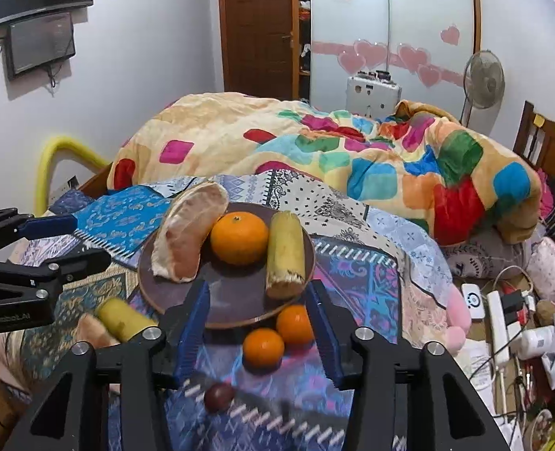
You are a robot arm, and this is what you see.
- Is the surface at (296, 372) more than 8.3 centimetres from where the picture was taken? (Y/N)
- Y
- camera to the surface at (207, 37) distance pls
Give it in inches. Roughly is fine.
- 79 inches
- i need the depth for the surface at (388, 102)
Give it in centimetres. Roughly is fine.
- 137 centimetres
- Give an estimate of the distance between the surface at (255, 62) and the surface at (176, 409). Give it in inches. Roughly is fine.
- 110 inches
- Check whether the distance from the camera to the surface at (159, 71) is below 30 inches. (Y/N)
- N
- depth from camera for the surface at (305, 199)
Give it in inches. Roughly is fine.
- 18 inches
